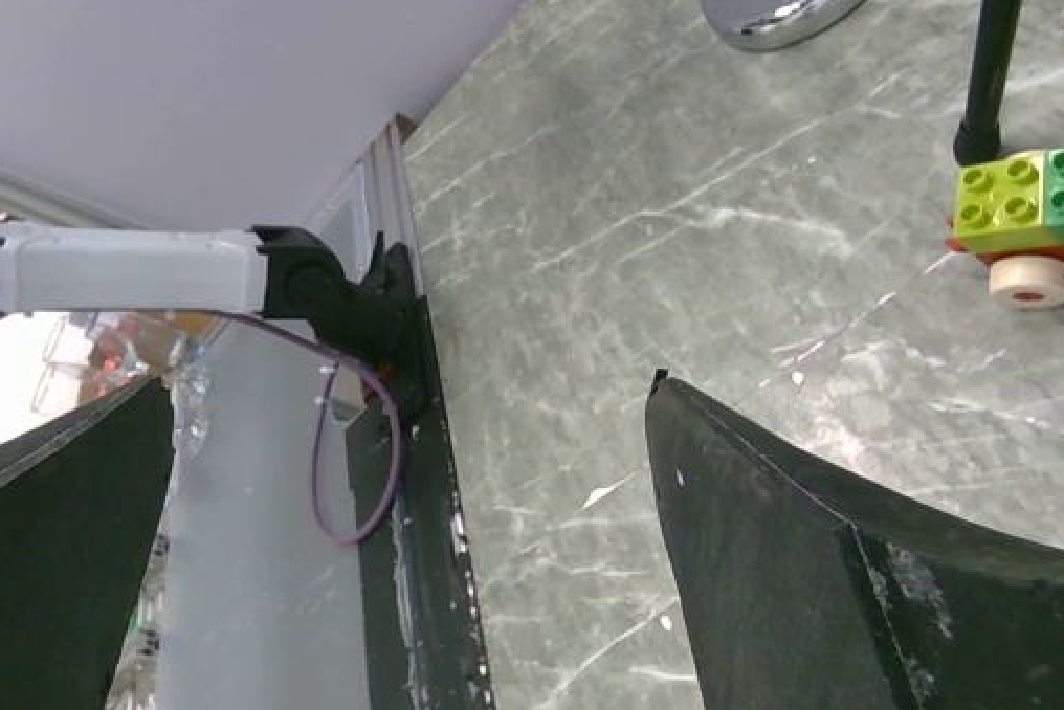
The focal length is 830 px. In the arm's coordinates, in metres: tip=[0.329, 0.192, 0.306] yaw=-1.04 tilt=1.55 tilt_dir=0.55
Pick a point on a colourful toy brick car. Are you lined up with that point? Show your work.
Colourful toy brick car: at (1021, 206)
Spot straight below the gripper: (1038, 665)
Offset right in the picture ~ 0.072 m, after correcting for the viewing angle (in raw pixels, the point is left of the landing spot)
Offset up in the picture ~ 0.144 m
Picture right, in the arm's axes = (cos(yaw), sin(yaw)) = (cos(-1.04), sin(-1.04)) = (0.506, -0.862)
Picture up, in the arm's axes = (-sin(yaw), cos(yaw)) = (0.862, 0.506)
Move = offset right * picture right + offset up * picture up = 0.072 * (0.506, -0.862) + 0.144 * (0.862, 0.506) = (0.161, 0.011) m
Target = tip + move = (0.329, 0.192) + (0.161, 0.011) = (0.490, 0.203) m
Length of the move = sqrt(0.161**2 + 0.011**2) = 0.161 m
Lined up (within 0.02 m)? 0.161 >= 0.02, so no
